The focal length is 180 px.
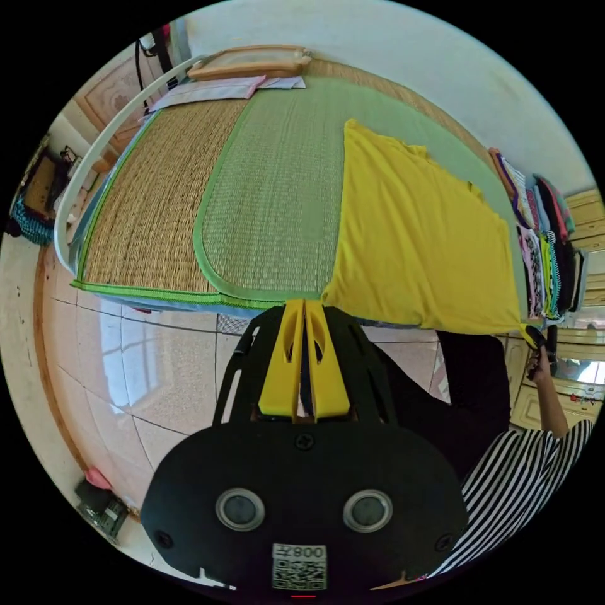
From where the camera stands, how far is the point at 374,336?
93.8cm

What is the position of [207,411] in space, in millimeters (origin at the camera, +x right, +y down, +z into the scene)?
(-563, 603, 829)

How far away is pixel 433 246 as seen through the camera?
0.293m

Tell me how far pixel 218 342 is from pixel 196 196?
748 millimetres

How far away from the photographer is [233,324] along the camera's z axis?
0.853 m

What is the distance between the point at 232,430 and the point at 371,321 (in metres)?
0.267

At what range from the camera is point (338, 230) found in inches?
11.17

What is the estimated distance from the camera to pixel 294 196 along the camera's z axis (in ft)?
0.898

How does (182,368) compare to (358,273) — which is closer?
(358,273)

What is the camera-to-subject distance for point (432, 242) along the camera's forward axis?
0.962ft

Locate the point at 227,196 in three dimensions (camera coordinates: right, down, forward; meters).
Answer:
(-0.131, -0.189, 0.250)

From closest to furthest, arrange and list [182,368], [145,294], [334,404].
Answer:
[334,404], [145,294], [182,368]

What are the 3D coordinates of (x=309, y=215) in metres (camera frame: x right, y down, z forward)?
(0.009, -0.155, 0.276)

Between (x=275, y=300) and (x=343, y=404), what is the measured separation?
0.214 meters

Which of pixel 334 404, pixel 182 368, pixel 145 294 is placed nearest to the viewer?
pixel 334 404

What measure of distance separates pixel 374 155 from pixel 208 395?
3.933ft

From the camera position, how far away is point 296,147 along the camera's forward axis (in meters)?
0.272

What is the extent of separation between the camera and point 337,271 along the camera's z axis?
10.25 inches

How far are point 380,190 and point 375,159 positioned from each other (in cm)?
8.7

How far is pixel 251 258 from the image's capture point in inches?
10.20

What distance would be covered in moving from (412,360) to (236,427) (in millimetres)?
1209

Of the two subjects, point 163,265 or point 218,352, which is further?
point 218,352
